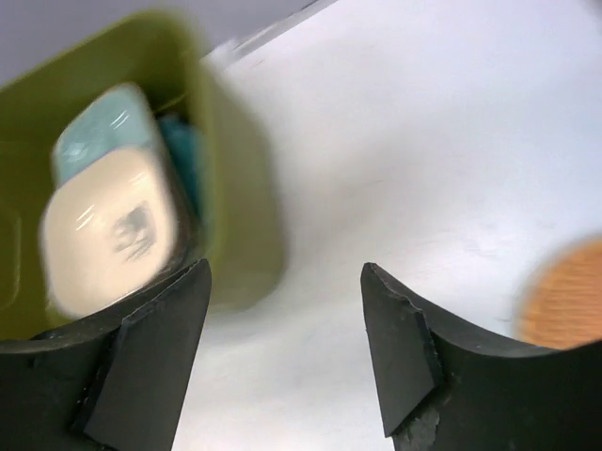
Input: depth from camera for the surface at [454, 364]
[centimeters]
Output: I'd say 6.5 centimeters.
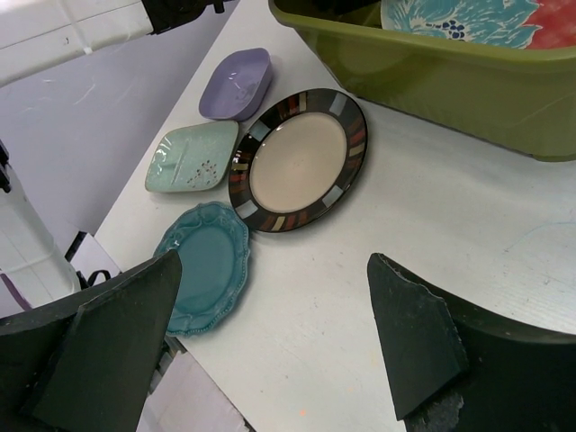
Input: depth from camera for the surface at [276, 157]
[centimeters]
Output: I'd say 52.9 centimeters.
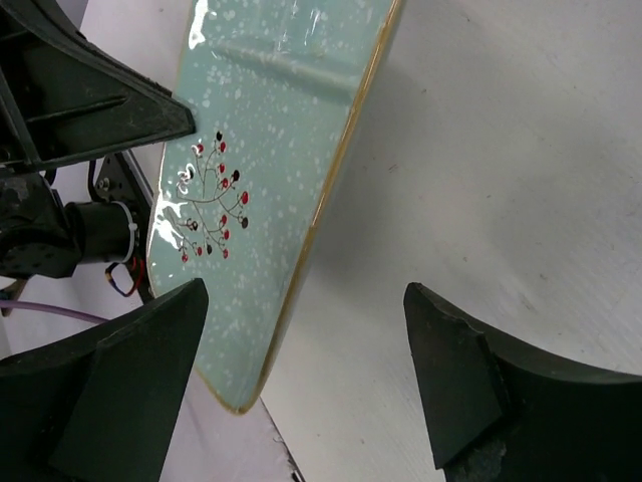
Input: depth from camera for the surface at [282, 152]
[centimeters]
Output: I'd say 16.9 centimeters.
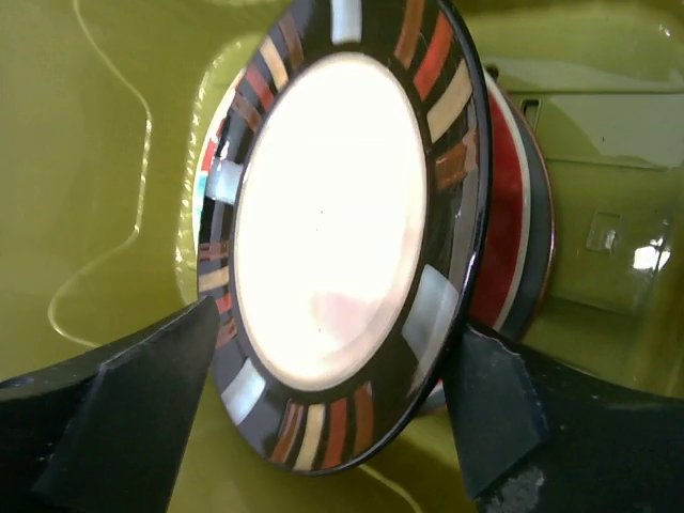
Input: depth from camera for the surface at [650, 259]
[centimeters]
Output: I'd say 17.4 centimeters.
